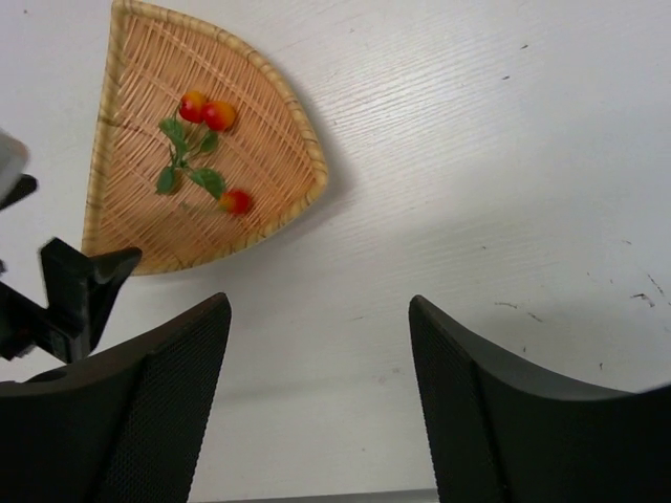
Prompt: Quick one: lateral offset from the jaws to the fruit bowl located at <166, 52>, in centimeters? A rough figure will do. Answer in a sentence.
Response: Measured sideways from the fingers, the position of the fruit bowl located at <166, 52> is 14 cm to the left.

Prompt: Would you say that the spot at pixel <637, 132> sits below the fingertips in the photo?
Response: No.

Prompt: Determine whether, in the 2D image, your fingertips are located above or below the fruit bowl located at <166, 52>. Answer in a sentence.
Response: In the 2D image, the fingertips are below the fruit bowl located at <166, 52>.

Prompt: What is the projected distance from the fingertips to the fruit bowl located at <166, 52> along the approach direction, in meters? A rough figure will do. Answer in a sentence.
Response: The fingertips would come level with the fruit bowl located at <166, 52> after a forward move of 0.26 m.

